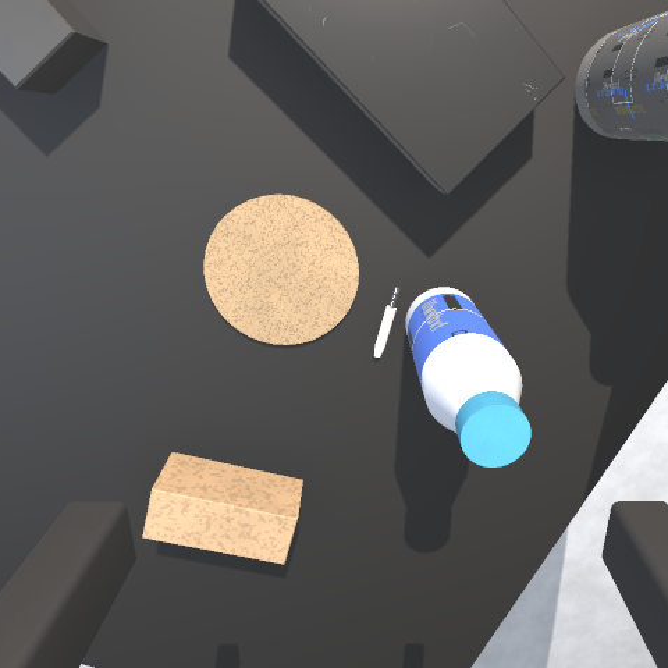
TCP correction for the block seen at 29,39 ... Left by 16.4 centimeters; up by 11.2 centimeters
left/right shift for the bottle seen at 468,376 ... Right by 4.3 centimeters
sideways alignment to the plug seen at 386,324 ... Right by 0.7 centimeters
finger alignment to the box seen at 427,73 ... Right by 2.8 centimeters; up by 9.7 centimeters
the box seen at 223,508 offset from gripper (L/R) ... Left by 9.8 centimeters
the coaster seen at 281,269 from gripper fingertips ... 26.1 centimeters
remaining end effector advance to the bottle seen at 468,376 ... 13.8 centimeters
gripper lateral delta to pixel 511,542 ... Right by 10.4 centimeters
